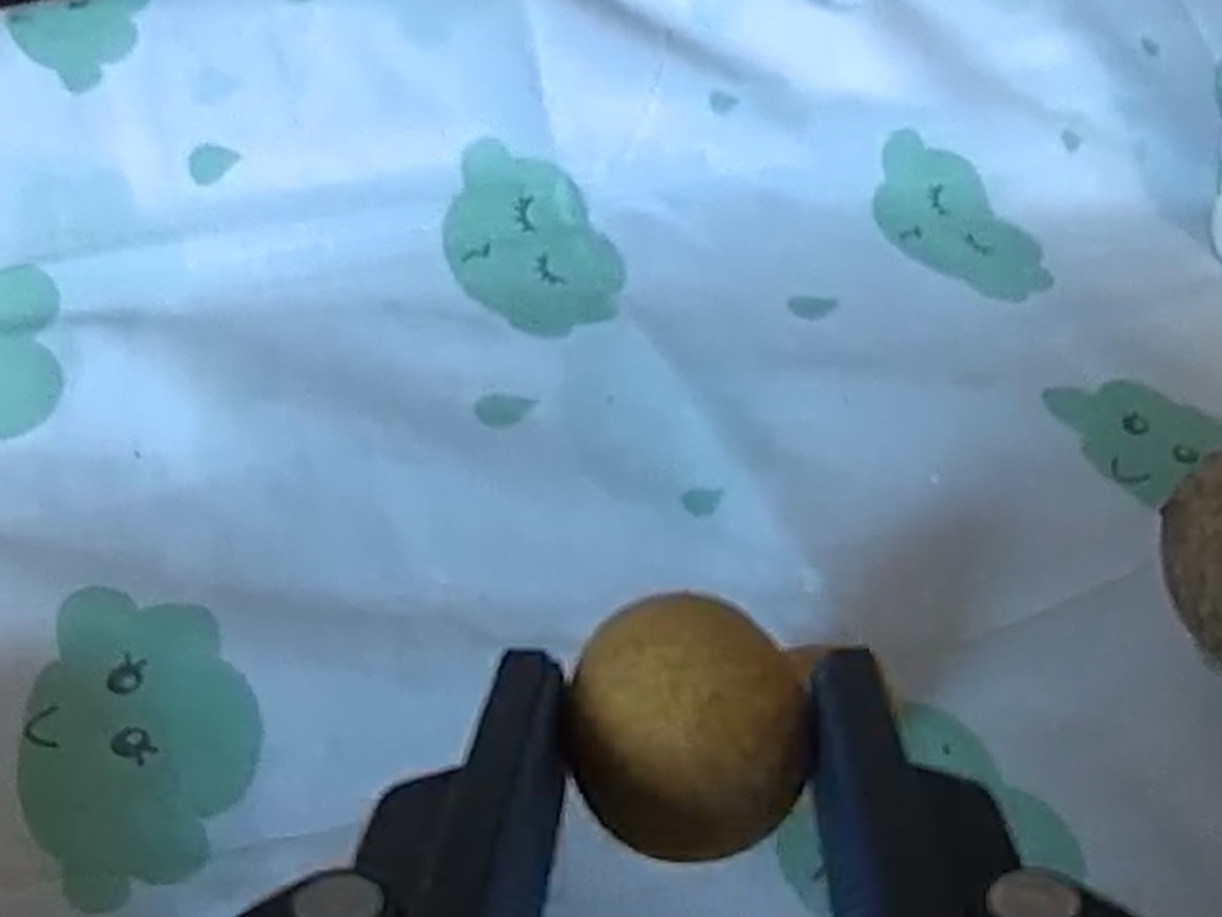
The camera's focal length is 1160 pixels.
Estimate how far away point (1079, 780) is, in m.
0.175
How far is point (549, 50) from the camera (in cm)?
31.1
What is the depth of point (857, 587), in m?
0.210
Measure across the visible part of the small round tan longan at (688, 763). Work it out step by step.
Real size ≈ 2.7 cm
Edge pixels: (688, 595), (688, 861)
Size in pixels = 861 - 595 = 266 px
